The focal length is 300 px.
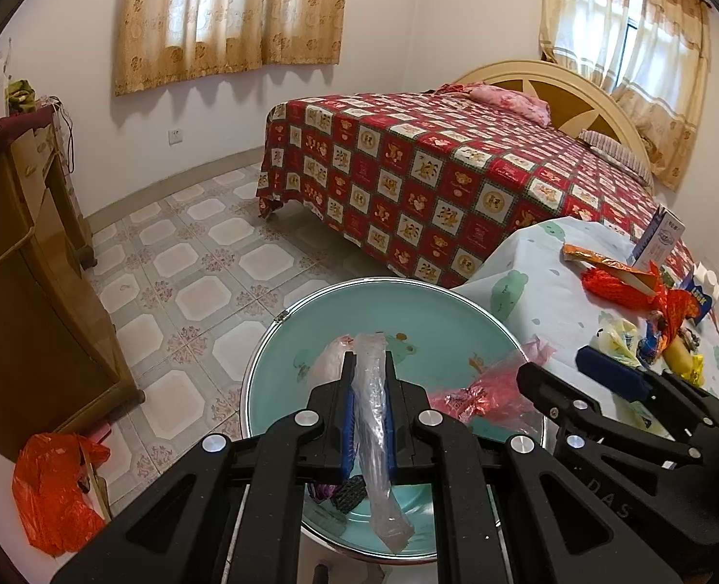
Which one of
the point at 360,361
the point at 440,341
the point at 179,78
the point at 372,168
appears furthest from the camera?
the point at 179,78

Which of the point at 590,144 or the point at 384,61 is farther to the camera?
the point at 384,61

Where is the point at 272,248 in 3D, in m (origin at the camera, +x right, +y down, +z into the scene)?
(-0.365, -0.182, 1.212)

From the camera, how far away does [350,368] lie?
4.28 inches

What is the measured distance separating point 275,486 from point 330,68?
8.026ft

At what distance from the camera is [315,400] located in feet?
0.294

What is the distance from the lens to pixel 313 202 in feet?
3.515

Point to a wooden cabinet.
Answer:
(28, 260)

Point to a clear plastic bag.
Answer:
(379, 454)

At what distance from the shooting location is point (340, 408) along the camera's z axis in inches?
3.37

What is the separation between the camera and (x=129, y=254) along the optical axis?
1.094 meters

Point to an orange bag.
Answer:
(52,492)

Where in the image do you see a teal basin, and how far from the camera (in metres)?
(415, 308), 0.276 metres

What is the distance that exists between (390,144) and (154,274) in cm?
103.5

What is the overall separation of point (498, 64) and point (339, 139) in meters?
2.058

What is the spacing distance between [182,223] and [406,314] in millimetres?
1418

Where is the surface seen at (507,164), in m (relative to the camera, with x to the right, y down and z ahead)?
(0.345, -0.297, 0.592)

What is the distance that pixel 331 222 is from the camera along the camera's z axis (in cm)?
105.4

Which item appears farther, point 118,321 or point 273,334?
point 118,321

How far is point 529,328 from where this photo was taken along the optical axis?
23.0cm

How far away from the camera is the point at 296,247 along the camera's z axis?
4.025ft
